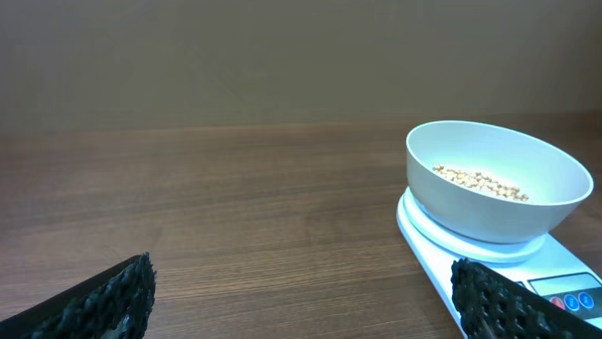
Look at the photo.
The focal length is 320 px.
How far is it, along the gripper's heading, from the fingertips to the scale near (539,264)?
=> 15.7 cm
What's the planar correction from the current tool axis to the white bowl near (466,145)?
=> 19.0 cm right, 8.6 cm down
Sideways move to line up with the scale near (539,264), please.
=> 21.6 cm right
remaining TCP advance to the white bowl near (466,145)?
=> 29.4 cm
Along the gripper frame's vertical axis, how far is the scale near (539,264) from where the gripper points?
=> 14.9 cm down
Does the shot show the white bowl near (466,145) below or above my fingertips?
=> above
